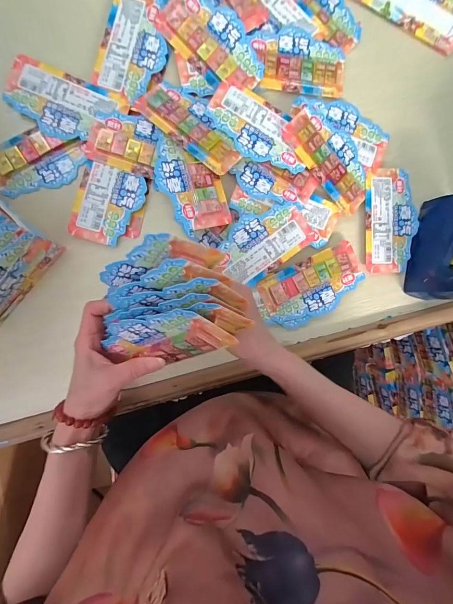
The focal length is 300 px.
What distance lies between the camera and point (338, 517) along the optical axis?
0.607 ft

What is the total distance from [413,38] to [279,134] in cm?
25.7

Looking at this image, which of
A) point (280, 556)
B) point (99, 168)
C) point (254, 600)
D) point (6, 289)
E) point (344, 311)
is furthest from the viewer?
point (344, 311)

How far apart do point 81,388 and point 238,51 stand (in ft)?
1.468

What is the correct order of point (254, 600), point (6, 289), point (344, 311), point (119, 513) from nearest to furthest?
point (254, 600), point (119, 513), point (6, 289), point (344, 311)

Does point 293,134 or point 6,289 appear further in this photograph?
point 293,134

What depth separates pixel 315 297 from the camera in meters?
0.423

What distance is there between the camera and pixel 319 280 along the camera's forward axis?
1.359ft

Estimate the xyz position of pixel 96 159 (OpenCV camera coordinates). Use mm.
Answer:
(-164, -180, 385)

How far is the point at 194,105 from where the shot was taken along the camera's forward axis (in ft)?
1.303

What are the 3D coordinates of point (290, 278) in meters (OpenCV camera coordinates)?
(0.087, -0.032, 0.411)

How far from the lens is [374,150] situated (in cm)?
43.0

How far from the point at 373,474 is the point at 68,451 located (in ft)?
1.019

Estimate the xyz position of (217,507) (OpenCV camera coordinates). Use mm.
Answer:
(-6, 145, 215)

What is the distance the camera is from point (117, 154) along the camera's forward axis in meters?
0.386

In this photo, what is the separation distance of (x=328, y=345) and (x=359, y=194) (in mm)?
215

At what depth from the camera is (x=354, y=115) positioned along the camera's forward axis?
1.395 ft

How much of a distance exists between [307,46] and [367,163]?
177 millimetres

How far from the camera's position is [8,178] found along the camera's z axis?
0.383 m

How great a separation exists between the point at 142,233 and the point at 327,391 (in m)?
0.301

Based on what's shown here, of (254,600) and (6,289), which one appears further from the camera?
(6,289)

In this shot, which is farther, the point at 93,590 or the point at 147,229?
the point at 147,229

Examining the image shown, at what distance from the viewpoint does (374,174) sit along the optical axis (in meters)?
0.431
